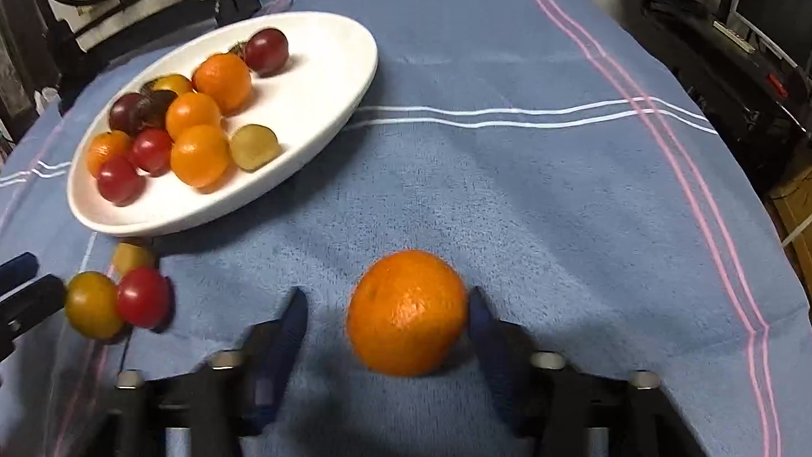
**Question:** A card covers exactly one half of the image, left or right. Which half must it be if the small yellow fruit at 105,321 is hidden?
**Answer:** left

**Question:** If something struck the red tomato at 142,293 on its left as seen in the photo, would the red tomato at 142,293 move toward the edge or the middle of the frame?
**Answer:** the middle

